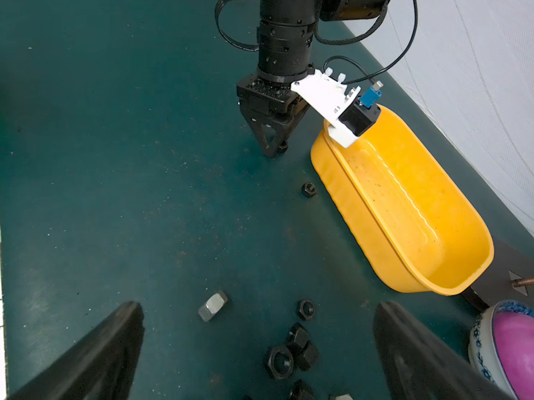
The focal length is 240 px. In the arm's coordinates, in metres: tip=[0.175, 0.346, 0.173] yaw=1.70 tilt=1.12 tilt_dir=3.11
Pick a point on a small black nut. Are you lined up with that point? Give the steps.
Small black nut: at (306, 360)
Going straight down, the gripper lands at: (199, 345)
Gap right in the image ≈ 0.099 m
Gap up in the image ≈ -0.009 m
Image right, in the arm's axes = (cos(yaw), sin(yaw)) = (cos(1.70), sin(1.70)) = (-0.129, 0.992)
Image up, in the arm's axes = (-sin(yaw), cos(yaw)) = (-0.992, -0.129)
Move = gap right × image right + gap up × image up = 0.099 × (-0.129, 0.992) + (-0.009) × (-0.992, -0.129) = (-0.004, 0.099) m
New position = tip + move = (0.175, 0.346) + (-0.004, 0.099) = (0.171, 0.445) m
Distance to move = √((-0.004)² + 0.099²) = 0.099 m
Lined up (within 0.02 m)? 0.099 ≥ 0.02, so no
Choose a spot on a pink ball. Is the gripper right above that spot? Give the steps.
Pink ball: at (533, 372)
Going straight down, the gripper lands at: (199, 345)
Gap right in the image ≈ 0.310 m
Gap up in the image ≈ -0.015 m
Image right, in the arm's axes = (cos(yaw), sin(yaw)) = (cos(1.70), sin(1.70)) = (-0.129, 0.992)
Image up, in the arm's axes = (-sin(yaw), cos(yaw)) = (-0.992, -0.129)
Move = gap right × image right + gap up × image up = 0.310 × (-0.129, 0.992) + (-0.015) × (-0.992, -0.129) = (-0.025, 0.309) m
New position = tip + move = (0.175, 0.346) + (-0.025, 0.309) = (0.150, 0.655) m
Distance to move = √((-0.025)² + 0.309²) = 0.310 m
Lined up (within 0.02 m)? 0.310 ≥ 0.02, so no
